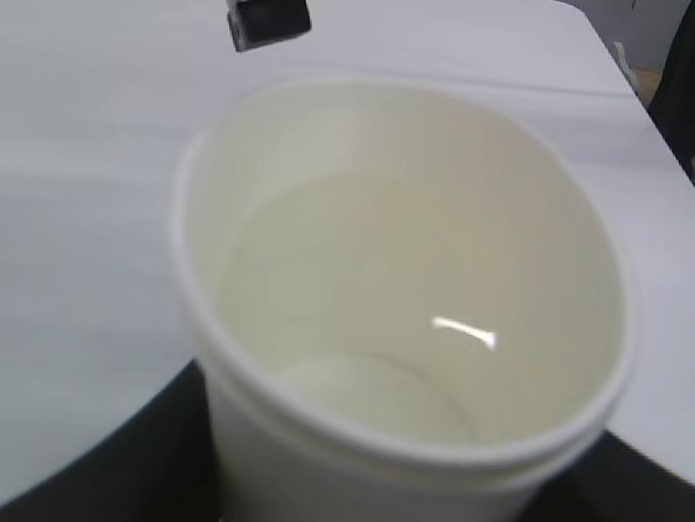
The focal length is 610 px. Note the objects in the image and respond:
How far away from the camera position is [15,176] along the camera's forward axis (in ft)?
0.879

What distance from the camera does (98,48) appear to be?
0.363 metres

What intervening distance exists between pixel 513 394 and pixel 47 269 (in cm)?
19.1

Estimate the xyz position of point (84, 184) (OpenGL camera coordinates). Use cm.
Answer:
(-11.5, 3.4, -26.8)

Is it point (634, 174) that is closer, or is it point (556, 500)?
point (556, 500)

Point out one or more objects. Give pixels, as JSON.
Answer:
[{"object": "paper cup", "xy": [409, 329]}]

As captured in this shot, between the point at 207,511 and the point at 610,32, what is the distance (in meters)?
1.760

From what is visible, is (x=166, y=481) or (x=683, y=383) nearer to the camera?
(x=166, y=481)

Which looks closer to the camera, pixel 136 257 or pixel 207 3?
pixel 136 257

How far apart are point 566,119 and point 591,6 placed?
1.407 metres

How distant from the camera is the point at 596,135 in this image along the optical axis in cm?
33.3

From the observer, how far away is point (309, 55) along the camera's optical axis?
1.247ft

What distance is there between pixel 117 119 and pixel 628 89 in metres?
0.301

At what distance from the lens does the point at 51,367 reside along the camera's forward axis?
0.199 m

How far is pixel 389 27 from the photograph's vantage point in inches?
16.56

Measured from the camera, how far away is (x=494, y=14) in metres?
0.452

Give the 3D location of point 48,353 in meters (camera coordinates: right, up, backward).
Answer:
(-0.098, -0.030, -0.203)

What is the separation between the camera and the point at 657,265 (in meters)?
0.258
